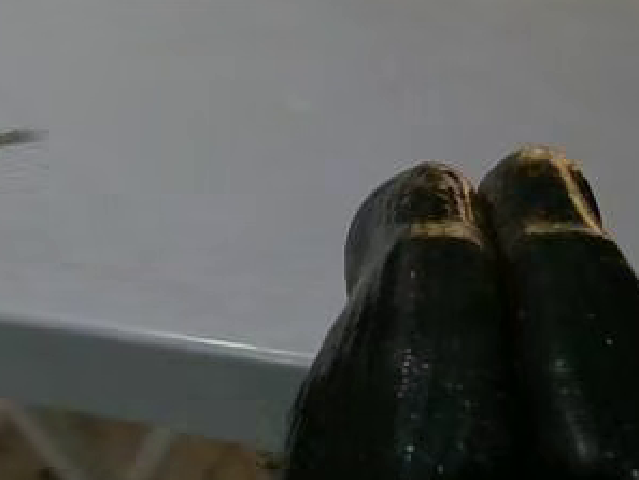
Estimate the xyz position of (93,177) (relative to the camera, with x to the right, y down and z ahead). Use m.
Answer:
(-0.095, -0.028, 0.377)

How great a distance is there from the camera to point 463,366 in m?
0.063

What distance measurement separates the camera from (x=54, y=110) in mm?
428

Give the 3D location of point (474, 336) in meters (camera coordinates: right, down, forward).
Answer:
(0.012, 0.007, 0.065)

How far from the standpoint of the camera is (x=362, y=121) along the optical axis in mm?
418

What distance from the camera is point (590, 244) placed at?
0.073 meters

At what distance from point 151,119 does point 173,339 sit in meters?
0.160

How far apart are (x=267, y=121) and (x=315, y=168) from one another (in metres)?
0.051

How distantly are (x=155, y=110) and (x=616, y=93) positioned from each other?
0.775ft

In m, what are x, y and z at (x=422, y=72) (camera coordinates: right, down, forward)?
(0.056, -0.092, 0.466)

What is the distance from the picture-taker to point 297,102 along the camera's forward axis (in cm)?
43.7

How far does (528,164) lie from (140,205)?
0.927ft

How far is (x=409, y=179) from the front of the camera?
0.307ft

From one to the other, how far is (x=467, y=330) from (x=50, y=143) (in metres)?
0.365

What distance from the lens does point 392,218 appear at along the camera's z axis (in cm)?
8.2

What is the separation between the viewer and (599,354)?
0.063m

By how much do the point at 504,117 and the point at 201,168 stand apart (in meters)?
0.149

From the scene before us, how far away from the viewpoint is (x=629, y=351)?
0.063m
